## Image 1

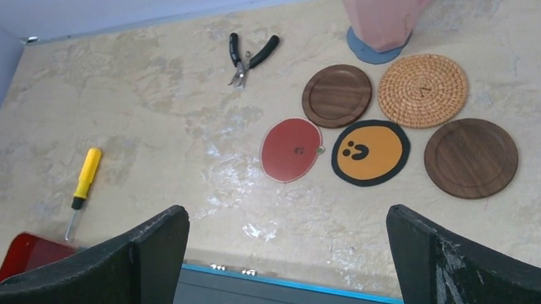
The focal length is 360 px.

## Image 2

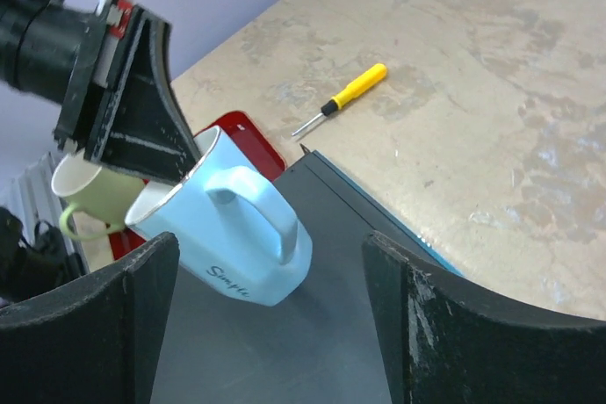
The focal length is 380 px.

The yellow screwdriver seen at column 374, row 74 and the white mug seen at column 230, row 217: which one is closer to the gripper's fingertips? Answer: white mug
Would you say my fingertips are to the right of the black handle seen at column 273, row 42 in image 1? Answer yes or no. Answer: yes
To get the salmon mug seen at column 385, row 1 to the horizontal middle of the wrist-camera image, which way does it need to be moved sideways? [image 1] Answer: left
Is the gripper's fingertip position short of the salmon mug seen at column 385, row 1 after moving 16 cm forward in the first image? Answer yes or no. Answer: yes
